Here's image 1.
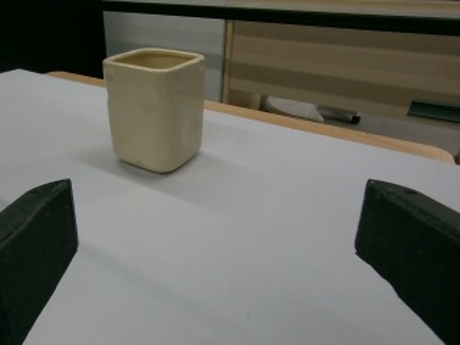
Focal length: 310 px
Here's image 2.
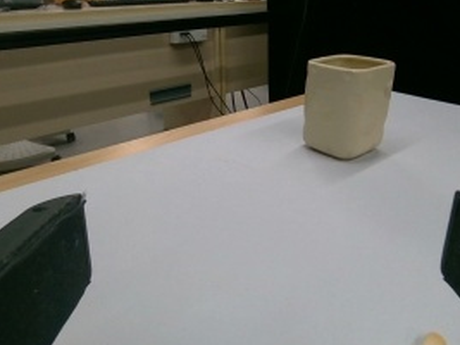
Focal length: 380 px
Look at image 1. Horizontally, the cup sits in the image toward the left.
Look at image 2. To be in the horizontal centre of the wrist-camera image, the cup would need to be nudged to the left.
